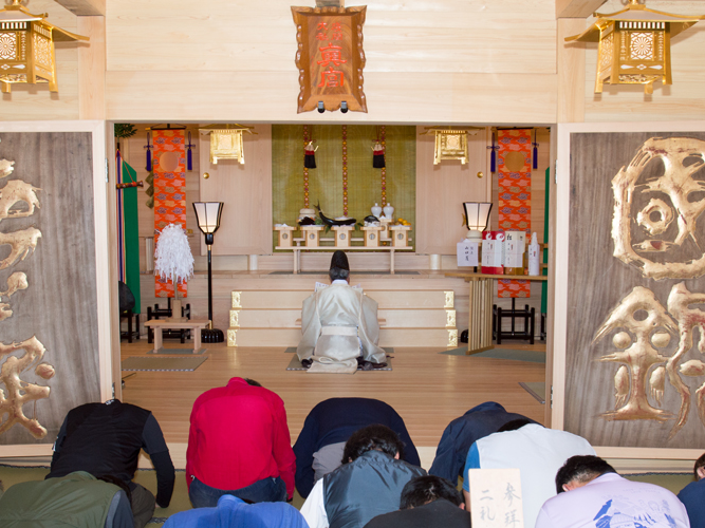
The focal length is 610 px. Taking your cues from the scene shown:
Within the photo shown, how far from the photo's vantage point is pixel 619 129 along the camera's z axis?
3.31 metres

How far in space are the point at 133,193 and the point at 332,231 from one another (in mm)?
2998

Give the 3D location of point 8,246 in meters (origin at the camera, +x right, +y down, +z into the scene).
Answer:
(-1.89, -0.10, 3.35)

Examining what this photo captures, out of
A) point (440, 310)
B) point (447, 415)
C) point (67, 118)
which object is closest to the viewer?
point (67, 118)

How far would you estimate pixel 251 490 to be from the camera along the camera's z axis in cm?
250

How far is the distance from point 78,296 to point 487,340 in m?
4.25

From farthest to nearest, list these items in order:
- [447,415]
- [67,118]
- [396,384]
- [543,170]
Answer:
[543,170] → [396,384] → [447,415] → [67,118]

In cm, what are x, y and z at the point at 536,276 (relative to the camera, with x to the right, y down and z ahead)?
(186, 12, 622)

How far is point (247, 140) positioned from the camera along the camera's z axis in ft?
28.1

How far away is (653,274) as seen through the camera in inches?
133

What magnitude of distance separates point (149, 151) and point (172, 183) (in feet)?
1.67

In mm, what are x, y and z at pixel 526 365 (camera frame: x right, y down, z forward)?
(1598, 935, 5638)

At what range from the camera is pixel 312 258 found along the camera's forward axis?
8524 mm

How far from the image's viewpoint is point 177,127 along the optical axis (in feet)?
27.0

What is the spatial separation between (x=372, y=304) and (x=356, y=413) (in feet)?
11.3

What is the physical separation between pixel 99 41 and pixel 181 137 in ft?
16.6

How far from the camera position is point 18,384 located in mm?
3389

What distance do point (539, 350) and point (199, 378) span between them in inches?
139

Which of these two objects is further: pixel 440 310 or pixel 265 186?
pixel 265 186

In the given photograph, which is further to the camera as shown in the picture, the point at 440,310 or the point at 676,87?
the point at 440,310

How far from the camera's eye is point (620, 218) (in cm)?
335

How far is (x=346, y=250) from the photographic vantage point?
844 centimetres

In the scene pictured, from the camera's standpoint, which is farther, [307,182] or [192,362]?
[307,182]
